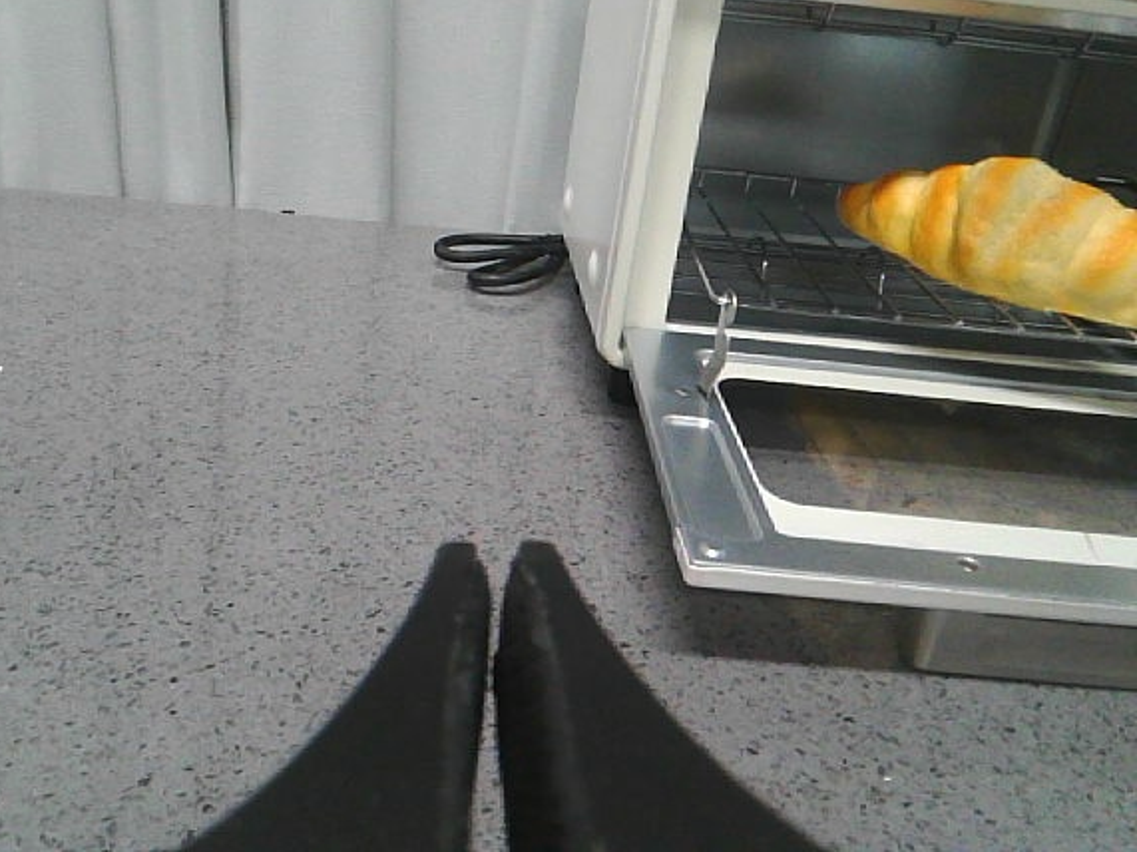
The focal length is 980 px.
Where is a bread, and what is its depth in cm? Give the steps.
Location: (1006, 229)
Opposite edges: (981, 294), (1007, 157)
Span in pixels = √((1007 - 981)² + (294 - 157)²) = 139 px
Physical span ≈ 5.6 cm
Depth = focal length · physical span / span in pixels = 980 · 5.6 / 139 = 39.5 cm
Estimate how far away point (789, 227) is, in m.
0.608
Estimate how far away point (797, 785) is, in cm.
24.8
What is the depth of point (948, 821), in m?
0.243
